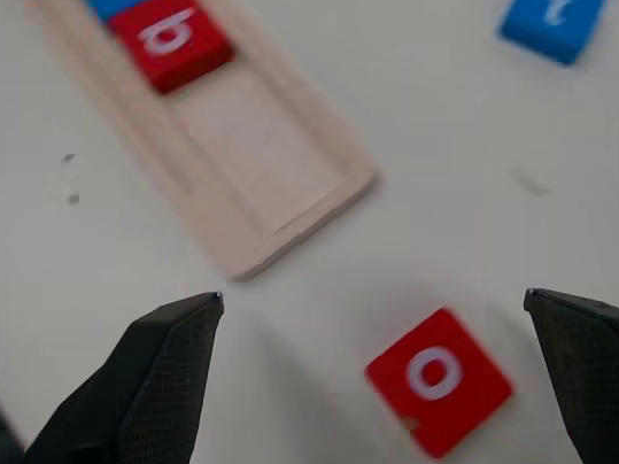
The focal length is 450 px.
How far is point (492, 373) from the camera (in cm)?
13.1
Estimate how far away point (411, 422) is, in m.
0.13
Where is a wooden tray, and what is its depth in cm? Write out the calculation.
Location: (253, 160)
Opposite edges: (128, 142), (265, 38)
Span in pixels = √((265 − 128)² + (142 − 38)²) = 172 px
Actual span ≈ 6.6 cm
Depth = focal length × actual span ÷ span in pixels = 450 × 6.6 ÷ 172 = 17.3 cm
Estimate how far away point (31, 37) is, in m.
0.16
